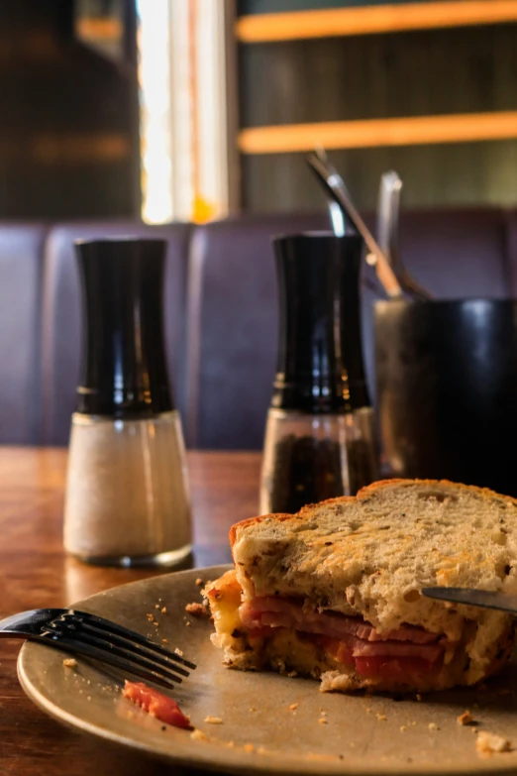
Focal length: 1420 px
Prompt: Would you mind estimating how wide the black shaker cap seen at <320, 323> is? In centimeters, please. Format: JSON
Response: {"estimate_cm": 4.1}

Prompt: Do you know how wide the fork tine seen at <124, 654> is? In centimeters, please. Format: JSON
Response: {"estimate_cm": 0.4}

Prompt: how long is the fork tine seen at <124, 654> actually, not in the image
In centimeters, please. Format: JSON
Response: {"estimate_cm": 5.6}

Prompt: How far back from the lens is the black shaker cap seen at <320, 323>? In centimeters, please. Format: JSON
Response: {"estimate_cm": 72.3}

